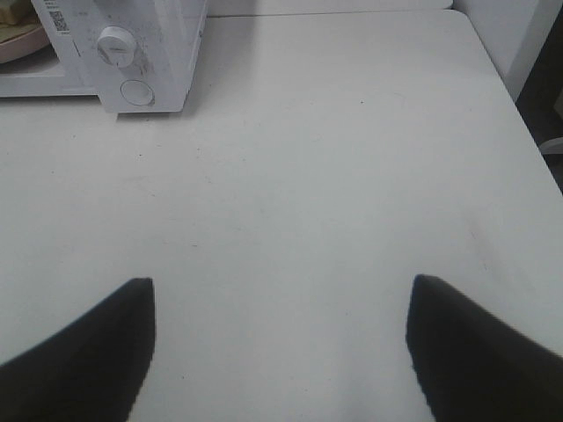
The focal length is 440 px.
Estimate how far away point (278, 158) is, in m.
0.493
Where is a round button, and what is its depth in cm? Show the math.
Position in the image: (137, 92)
Edge pixels: (121, 92), (153, 92)
Span in pixels = 153 - 121 = 32 px
Physical span ≈ 3.6 cm
Distance = focal length × physical span / span in pixels = 440 × 3.6 / 32 = 49.5 cm
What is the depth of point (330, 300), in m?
0.383
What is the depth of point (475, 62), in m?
0.596
